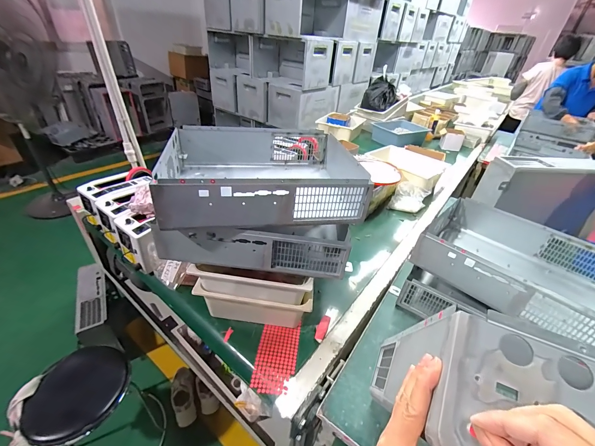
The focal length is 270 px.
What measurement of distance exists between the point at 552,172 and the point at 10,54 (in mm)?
2450

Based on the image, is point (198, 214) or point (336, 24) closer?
point (198, 214)

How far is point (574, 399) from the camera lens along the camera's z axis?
0.633 ft

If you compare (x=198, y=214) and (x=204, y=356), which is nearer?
(x=198, y=214)

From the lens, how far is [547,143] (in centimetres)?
173.8

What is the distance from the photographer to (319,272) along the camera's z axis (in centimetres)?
60.9

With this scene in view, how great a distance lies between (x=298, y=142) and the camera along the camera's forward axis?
135.0cm

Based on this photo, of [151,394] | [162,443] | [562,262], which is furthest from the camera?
[151,394]

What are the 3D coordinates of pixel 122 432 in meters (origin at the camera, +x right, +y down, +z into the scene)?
(-0.684, 0.819, 1.063)

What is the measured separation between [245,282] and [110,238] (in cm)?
51.0

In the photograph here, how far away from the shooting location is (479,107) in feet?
7.089

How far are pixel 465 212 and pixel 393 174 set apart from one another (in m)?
0.350

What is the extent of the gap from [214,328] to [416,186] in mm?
1040

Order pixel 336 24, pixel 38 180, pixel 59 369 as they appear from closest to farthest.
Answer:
pixel 59 369 → pixel 336 24 → pixel 38 180

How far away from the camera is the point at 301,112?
1.834 m

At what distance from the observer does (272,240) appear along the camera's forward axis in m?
0.565

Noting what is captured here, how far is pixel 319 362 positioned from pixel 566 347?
494mm

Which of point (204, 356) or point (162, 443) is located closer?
point (204, 356)

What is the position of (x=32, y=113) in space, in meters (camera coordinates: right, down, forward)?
(-1.872, -0.777, 1.920)

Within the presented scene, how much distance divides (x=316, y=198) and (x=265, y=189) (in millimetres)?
111

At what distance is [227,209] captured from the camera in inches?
20.31

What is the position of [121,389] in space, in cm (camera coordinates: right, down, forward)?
(-53.3, 50.7, 82.5)

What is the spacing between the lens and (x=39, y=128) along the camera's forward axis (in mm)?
2079
